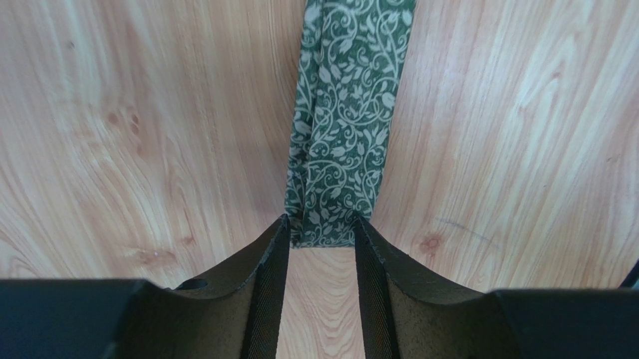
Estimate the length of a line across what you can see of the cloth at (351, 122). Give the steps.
Actual size ~ 4.1 cm
Edge pixels: (293, 116), (389, 127)
Apparent size = sqrt((389 - 293)**2 + (127 - 116)**2) = 97 px
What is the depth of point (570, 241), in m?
0.18
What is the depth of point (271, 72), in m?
0.14
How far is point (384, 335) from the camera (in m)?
0.08
